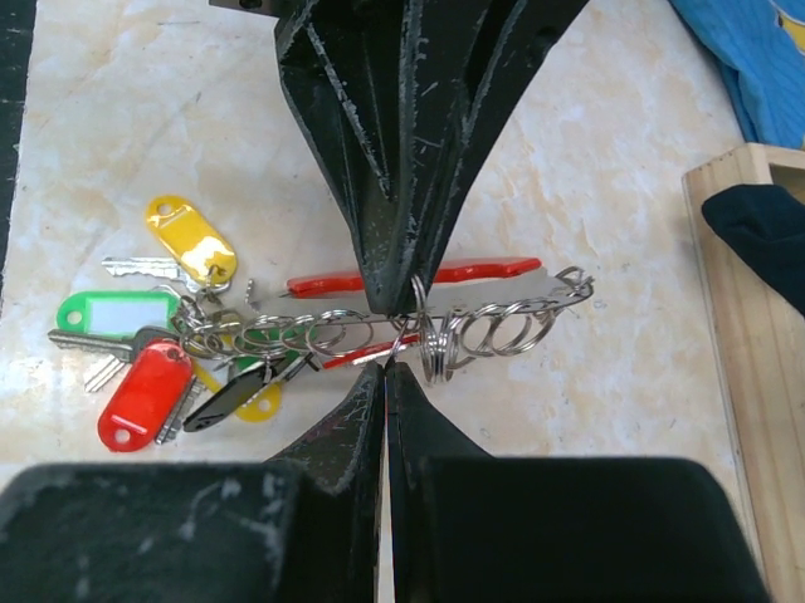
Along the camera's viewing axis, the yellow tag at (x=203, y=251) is 0.225m out.
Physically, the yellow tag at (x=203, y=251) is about 0.050m in length.
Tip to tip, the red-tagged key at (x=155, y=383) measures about 0.049m.
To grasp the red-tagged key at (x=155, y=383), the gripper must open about 0.022m.
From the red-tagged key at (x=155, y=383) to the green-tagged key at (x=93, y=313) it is 0.042m.
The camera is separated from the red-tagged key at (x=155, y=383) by 0.199m.
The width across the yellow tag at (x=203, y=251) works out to 0.022m.
